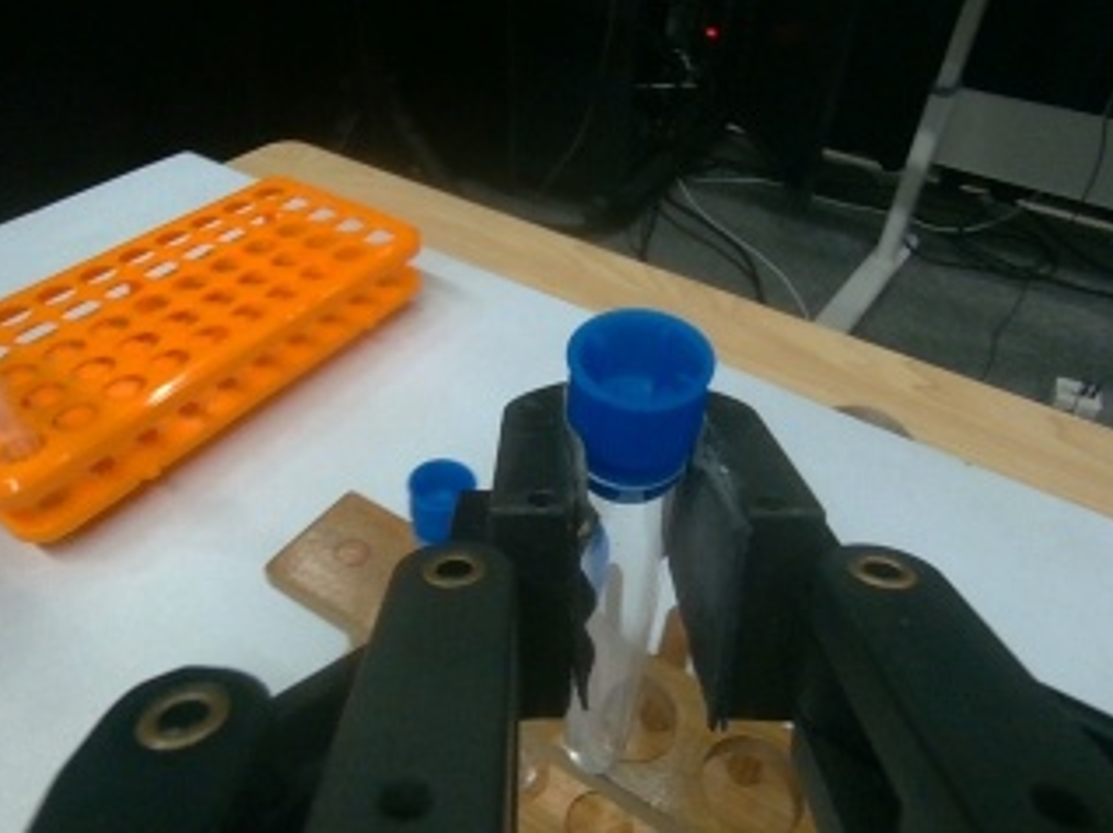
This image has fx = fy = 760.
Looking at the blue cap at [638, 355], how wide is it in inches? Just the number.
0.6
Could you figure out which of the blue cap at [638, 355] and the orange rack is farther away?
orange rack
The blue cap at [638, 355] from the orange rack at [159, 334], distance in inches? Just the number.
12.8
